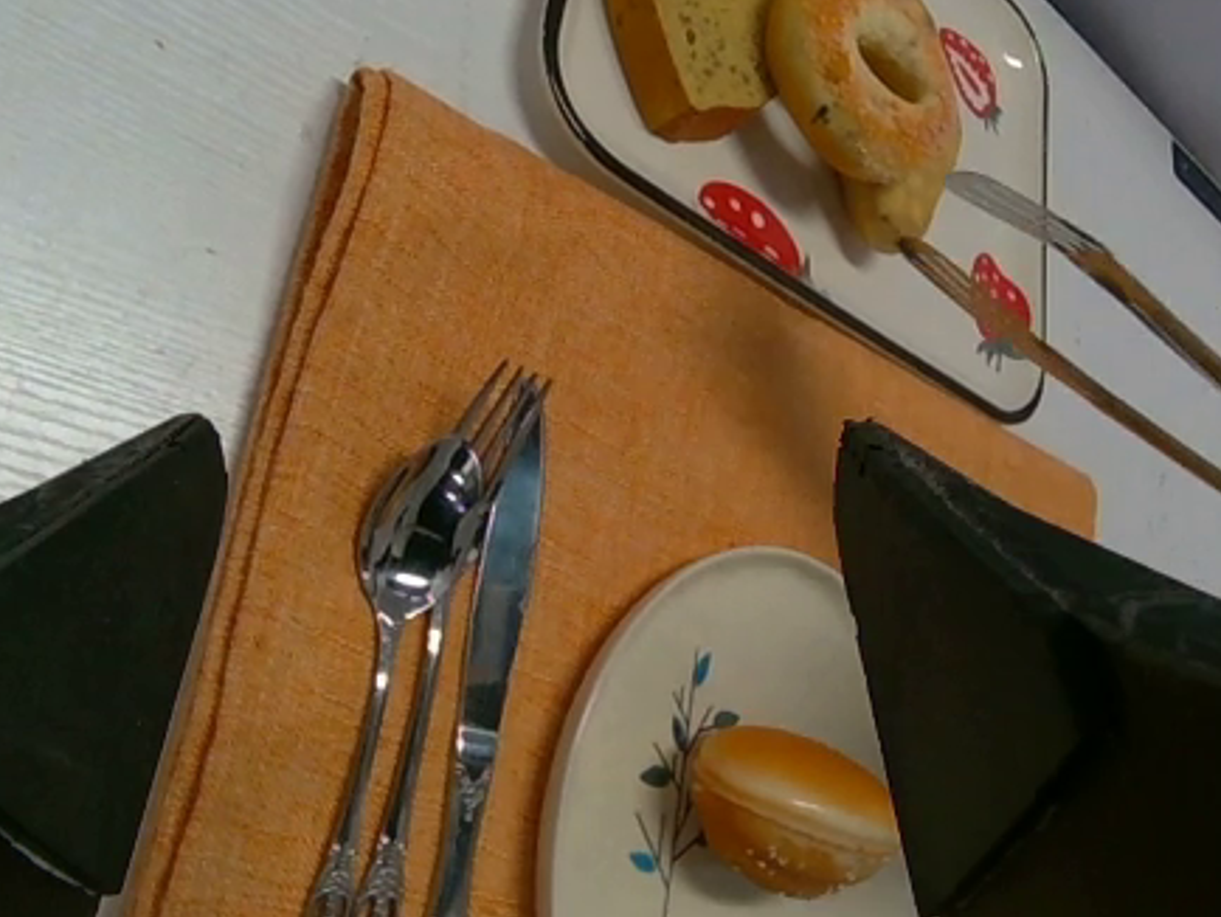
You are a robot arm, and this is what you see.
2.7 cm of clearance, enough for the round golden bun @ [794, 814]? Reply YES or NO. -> NO
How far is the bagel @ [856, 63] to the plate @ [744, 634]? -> about 22.8 cm
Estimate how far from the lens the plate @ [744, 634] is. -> about 40.4 cm
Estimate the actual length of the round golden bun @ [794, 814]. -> about 6.7 cm
